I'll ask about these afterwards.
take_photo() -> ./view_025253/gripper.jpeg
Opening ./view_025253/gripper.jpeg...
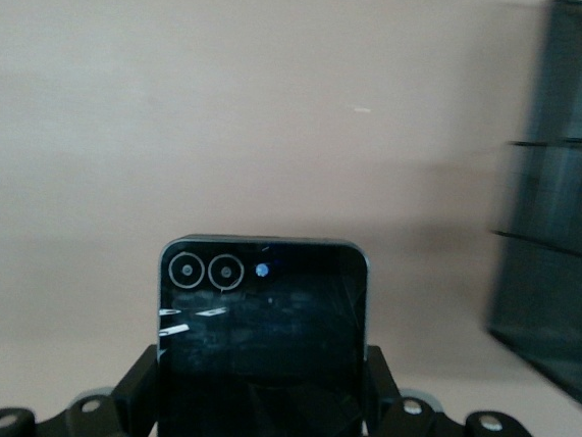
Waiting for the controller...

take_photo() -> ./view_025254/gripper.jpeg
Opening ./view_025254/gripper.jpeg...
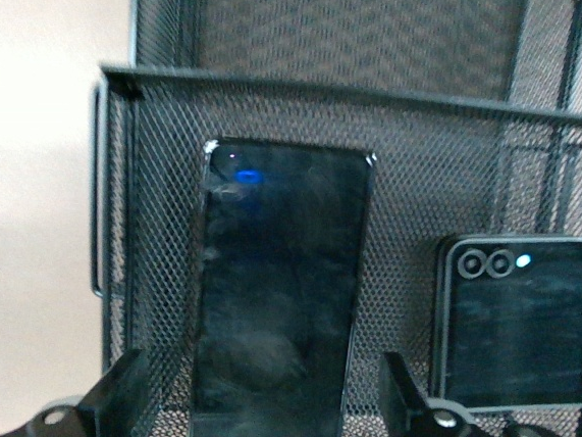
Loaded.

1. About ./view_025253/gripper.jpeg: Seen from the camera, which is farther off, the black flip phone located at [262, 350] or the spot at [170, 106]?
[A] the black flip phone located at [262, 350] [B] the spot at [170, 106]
B
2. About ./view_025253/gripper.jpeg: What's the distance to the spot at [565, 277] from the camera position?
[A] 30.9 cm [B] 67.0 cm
A
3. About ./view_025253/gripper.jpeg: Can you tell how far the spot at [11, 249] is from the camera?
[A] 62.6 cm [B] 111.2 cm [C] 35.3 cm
C
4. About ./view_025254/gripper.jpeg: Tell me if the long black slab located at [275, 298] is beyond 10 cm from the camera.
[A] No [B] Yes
B
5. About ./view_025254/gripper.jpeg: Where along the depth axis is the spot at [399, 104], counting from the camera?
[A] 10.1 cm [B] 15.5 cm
B
